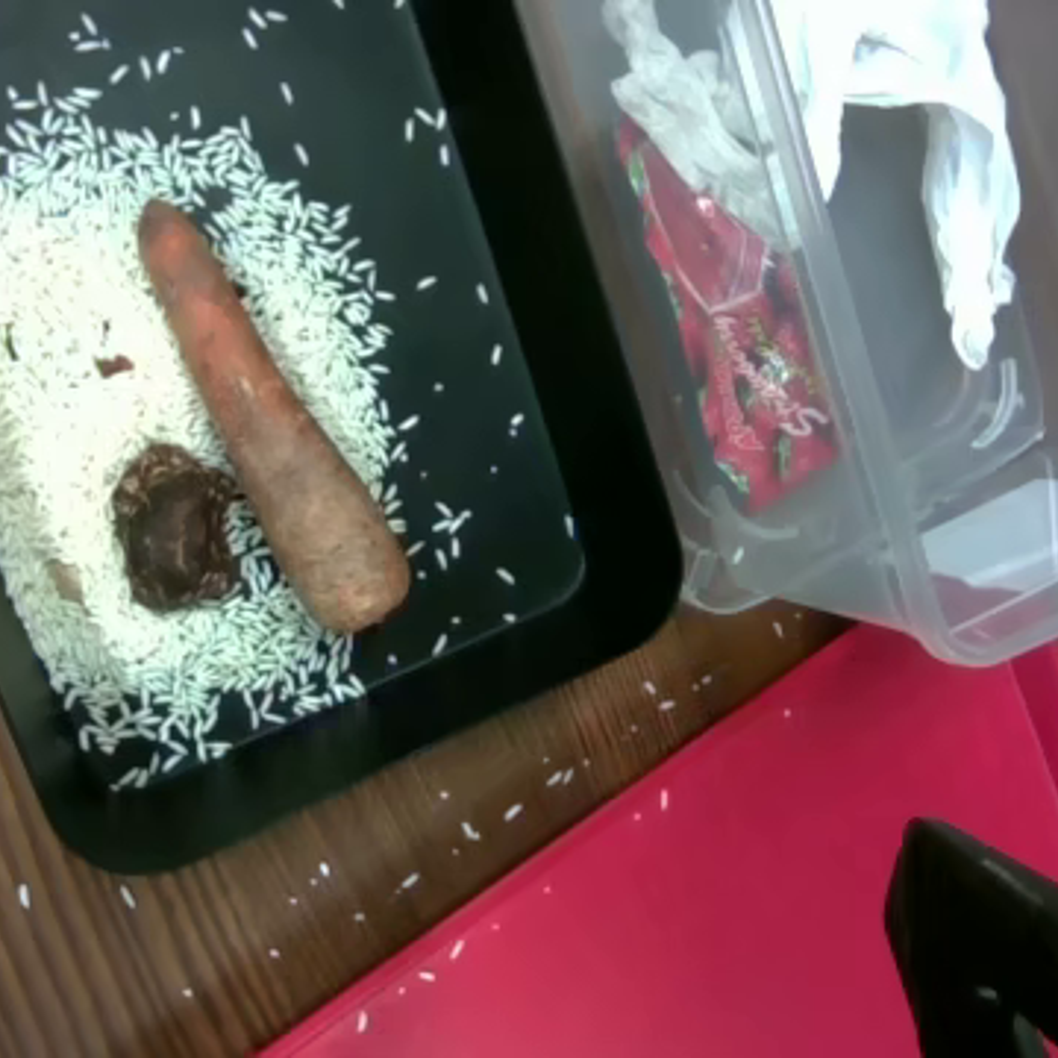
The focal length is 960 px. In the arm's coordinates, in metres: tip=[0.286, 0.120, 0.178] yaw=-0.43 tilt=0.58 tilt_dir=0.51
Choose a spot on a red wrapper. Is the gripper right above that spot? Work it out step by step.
Red wrapper: at (727, 324)
Where the gripper would land: (192, 649)
Offset right in the image ~ 0.167 m
Offset up in the image ~ 0.103 m
Image right, in the arm's axes = (cos(yaw), sin(yaw)) = (cos(-0.43), sin(-0.43)) = (0.909, -0.417)
Image up, in the arm's axes = (-sin(yaw), cos(yaw)) = (0.417, 0.909)
Move = offset right * image right + offset up * image up = 0.167 * (0.909, -0.417) + 0.103 * (0.417, 0.909) = (0.195, 0.024) m
Goal = tip + move = (0.286, 0.120) + (0.195, 0.024) = (0.481, 0.144) m
Length of the move = sqrt(0.195**2 + 0.024**2) = 0.196 m
Lined up (within 0.02 m)? 0.196 >= 0.02, so no
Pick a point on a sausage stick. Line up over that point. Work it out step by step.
Sausage stick: at (271, 412)
Where the gripper would land: (192, 649)
Offset right in the image ~ 0.016 m
Offset up in the image ~ 0.065 m
Image right, in the arm's axes = (cos(yaw), sin(yaw)) = (cos(-0.43), sin(-0.43)) = (0.909, -0.417)
Image up, in the arm's axes = (-sin(yaw), cos(yaw)) = (0.417, 0.909)
Move = offset right * image right + offset up * image up = 0.016 * (0.909, -0.417) + 0.065 * (0.417, 0.909) = (0.042, 0.052) m
Goal = tip + move = (0.286, 0.120) + (0.042, 0.052) = (0.328, 0.172) m
Length of the move = sqrt(0.042**2 + 0.052**2) = 0.067 m
Lined up before moving (within 0.02 m)? 0.067 >= 0.02, so no
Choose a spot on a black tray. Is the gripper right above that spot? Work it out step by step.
Black tray: at (492, 324)
Where the gripper would land: (192, 649)
Offset right in the image ~ 0.091 m
Offset up in the image ~ 0.100 m
Image right, in the arm's axes = (cos(yaw), sin(yaw)) = (cos(-0.43), sin(-0.43)) = (0.909, -0.417)
Image up, in the arm's axes = (-sin(yaw), cos(yaw)) = (0.417, 0.909)
Move = offset right * image right + offset up * image up = 0.091 * (0.909, -0.417) + 0.100 * (0.417, 0.909) = (0.124, 0.053) m
Goal = tip + move = (0.286, 0.120) + (0.124, 0.053) = (0.410, 0.173) m
Length of the move = sqrt(0.124**2 + 0.053**2) = 0.135 m
Lined up (within 0.02 m)? 0.135 >= 0.02, so no
